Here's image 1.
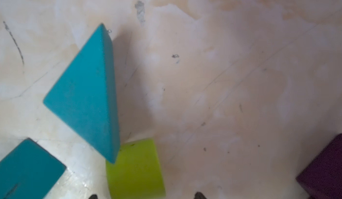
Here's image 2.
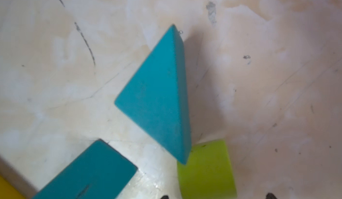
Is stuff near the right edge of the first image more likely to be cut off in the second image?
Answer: Yes.
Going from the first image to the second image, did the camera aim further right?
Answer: No.
